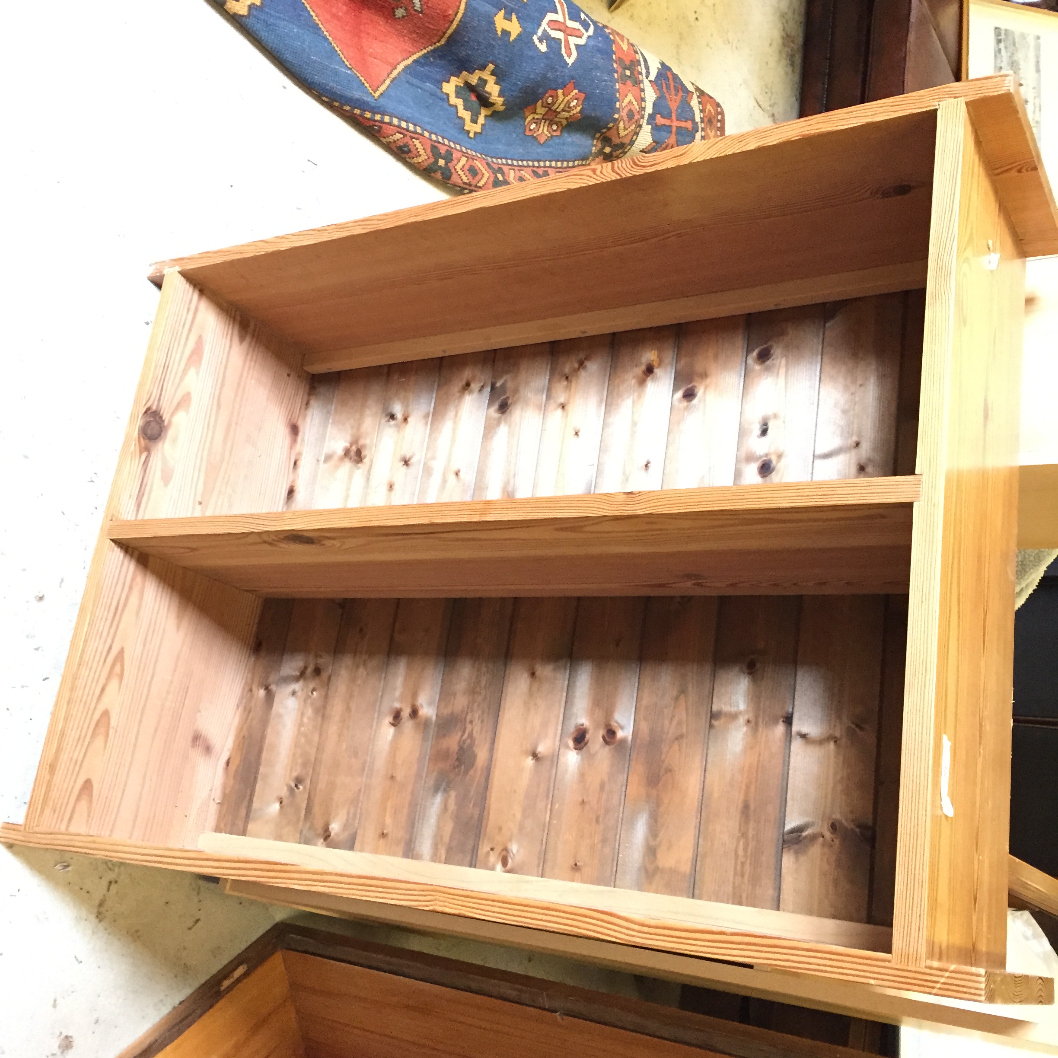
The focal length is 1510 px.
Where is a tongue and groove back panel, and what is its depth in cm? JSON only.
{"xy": [603, 677], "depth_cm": 173.6}
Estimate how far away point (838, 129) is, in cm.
145.7
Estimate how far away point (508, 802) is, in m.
1.730
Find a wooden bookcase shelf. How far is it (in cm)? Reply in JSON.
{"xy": [565, 546], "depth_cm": 156.4}
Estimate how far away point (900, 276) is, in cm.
166.6
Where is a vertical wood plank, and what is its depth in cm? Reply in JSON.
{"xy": [963, 569], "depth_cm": 136.3}
